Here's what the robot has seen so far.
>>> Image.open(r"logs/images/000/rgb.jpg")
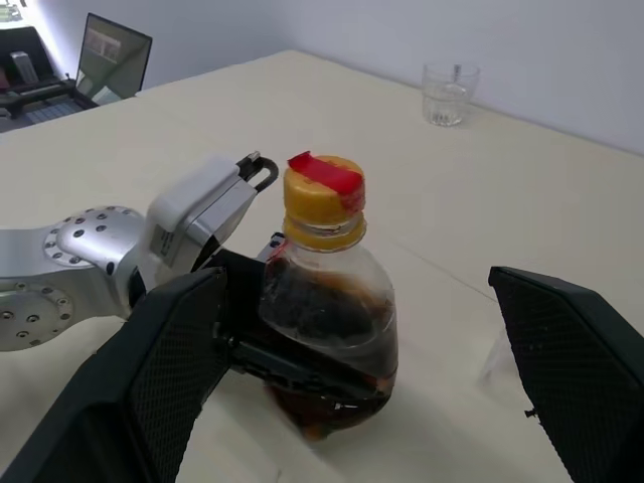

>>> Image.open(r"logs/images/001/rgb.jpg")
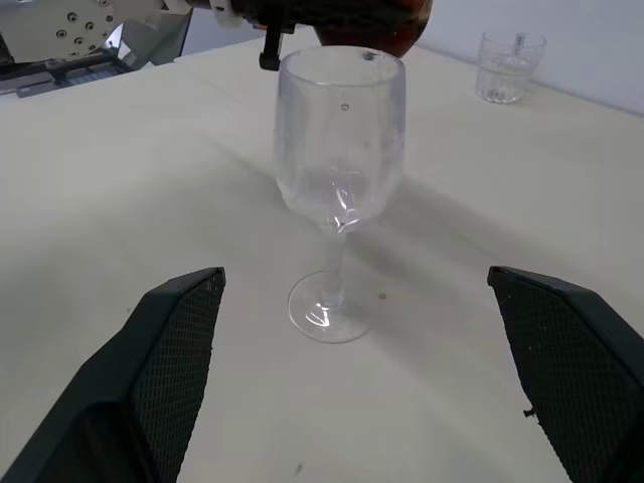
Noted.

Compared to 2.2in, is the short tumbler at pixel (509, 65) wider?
yep
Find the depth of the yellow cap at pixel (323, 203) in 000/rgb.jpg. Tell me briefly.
Close to 5in.
